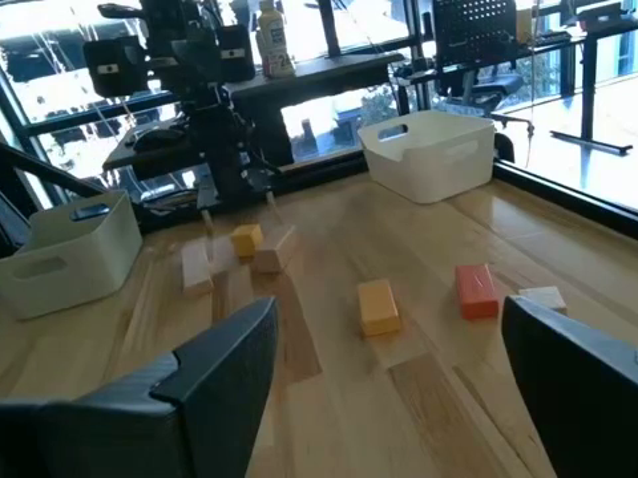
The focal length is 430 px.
From the end effector fingertips to the tan block near <275, 251> it is 15 in.
Aligning the TCP with the red block near <476, 294> requires a shift to the right.
Only counting the approach direction, the red block near <476, 294> is forward of the fingertip plane by 9 in.
